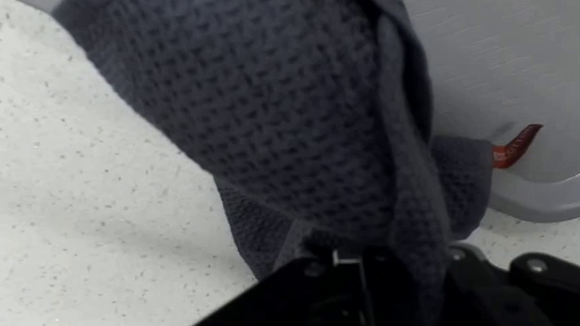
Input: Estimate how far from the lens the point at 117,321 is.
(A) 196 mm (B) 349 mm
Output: (B) 349 mm
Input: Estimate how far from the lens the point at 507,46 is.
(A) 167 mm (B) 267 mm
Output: (B) 267 mm
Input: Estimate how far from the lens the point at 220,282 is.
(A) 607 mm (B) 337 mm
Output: (B) 337 mm
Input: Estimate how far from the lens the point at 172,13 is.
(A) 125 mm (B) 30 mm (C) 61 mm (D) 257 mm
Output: (A) 125 mm
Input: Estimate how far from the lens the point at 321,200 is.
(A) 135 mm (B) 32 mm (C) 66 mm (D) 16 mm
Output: (A) 135 mm
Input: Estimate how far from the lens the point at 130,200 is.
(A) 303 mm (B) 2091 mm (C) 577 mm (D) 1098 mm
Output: (A) 303 mm
